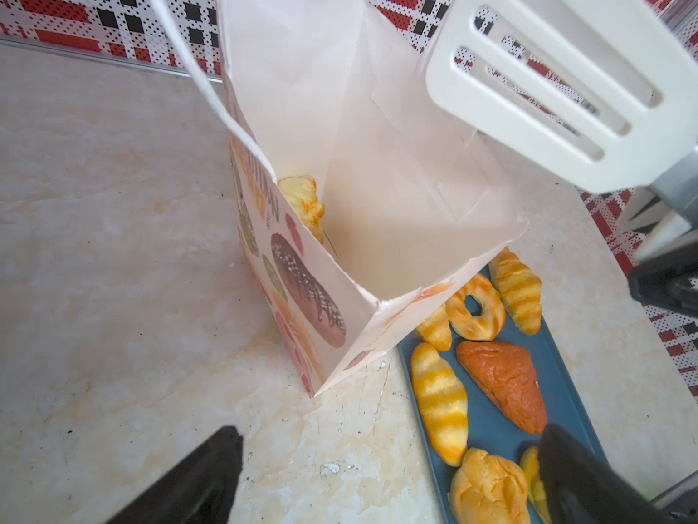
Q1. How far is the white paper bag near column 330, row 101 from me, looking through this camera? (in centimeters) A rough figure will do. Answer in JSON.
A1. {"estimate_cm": 28}

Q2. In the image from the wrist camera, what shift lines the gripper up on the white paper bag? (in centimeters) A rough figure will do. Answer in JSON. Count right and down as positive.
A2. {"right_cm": -5, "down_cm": -9}

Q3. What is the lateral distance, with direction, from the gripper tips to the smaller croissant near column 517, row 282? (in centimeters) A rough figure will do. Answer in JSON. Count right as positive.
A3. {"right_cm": 20}

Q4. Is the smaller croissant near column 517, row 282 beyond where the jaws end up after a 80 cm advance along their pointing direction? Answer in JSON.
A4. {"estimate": false}

